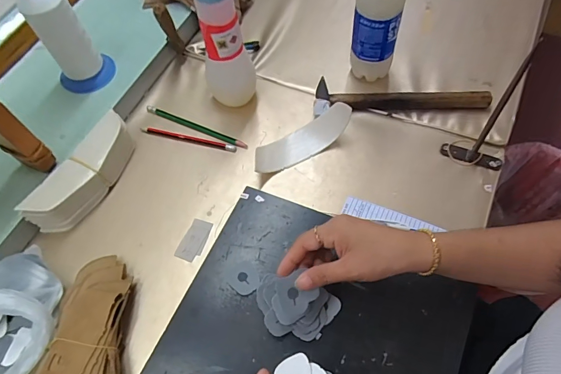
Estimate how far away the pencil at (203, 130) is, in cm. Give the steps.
Opposite edges: (146, 107), (247, 147)
True size parallel to the image plane: about 15.9 cm
Size in pixels = sqrt((247 - 146)^2 + (147 - 107)^2) = 109 px
Focal length: about 380 px
Depth = focal length * true size / size in pixels = 380 * 15.9 / 109 = 55.4 cm
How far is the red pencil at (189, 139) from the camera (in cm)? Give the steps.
Opposite edges: (144, 129), (237, 149)
True size parallel to the image plane: about 13.7 cm
Size in pixels = sqrt((237 - 144)^2 + (149 - 129)^2) = 95 px
Depth = focal length * true size / size in pixels = 380 * 13.7 / 95 = 54.8 cm
